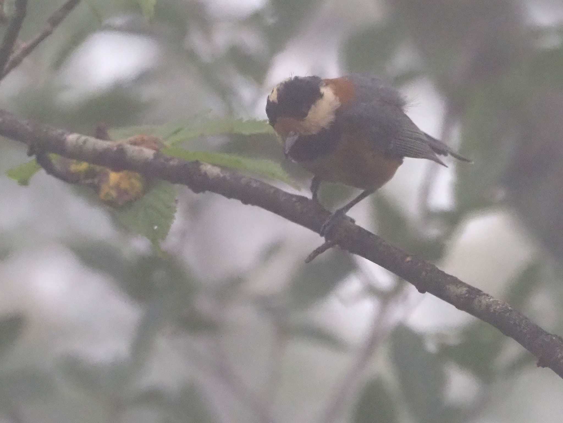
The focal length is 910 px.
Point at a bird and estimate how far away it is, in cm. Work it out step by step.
Position in the image: (348, 132)
Edges: (265, 105), (470, 161)
Size in the image = √((470 − 265)² + (161 − 105)²) = 213 px
Real size ≈ 12.4 cm
Depth = focal length × real size ÷ size in the image = 910 × 12.4 ÷ 213 = 53.0 cm
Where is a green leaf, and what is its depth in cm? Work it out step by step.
Position in the image: (196, 129)
Edges: (110, 133), (270, 125)
Size in the image = √((270 − 110)² + (133 − 125)²) = 160 px
Real size ≈ 7.5 cm
Depth = focal length × real size ÷ size in the image = 910 × 7.5 ÷ 160 = 42.7 cm
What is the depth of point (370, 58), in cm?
65.4
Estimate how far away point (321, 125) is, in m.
0.52
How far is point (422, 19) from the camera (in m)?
0.70
